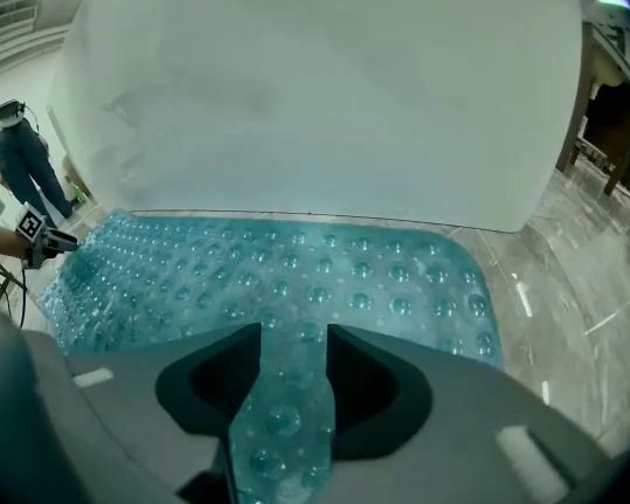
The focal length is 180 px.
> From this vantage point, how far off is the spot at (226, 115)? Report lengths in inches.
7.2
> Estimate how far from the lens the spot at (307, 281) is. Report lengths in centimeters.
20.8
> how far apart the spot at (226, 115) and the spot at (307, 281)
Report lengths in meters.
0.247
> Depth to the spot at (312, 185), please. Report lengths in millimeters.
245
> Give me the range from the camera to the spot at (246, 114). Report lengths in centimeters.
18.0
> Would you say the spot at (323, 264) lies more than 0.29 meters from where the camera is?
nope
